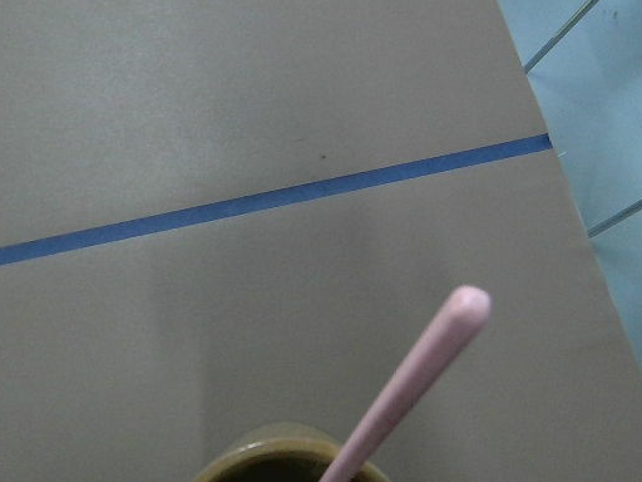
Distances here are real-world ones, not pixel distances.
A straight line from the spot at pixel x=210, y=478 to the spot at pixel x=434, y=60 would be 28.4 centimeters long.
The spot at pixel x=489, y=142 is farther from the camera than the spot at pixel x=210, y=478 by 16.3 centimeters.
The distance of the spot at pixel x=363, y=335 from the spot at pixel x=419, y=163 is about 10.9 centimeters.
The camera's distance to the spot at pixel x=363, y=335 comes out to 32.0 centimeters.
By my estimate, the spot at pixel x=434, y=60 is 37.0 centimeters from the camera.
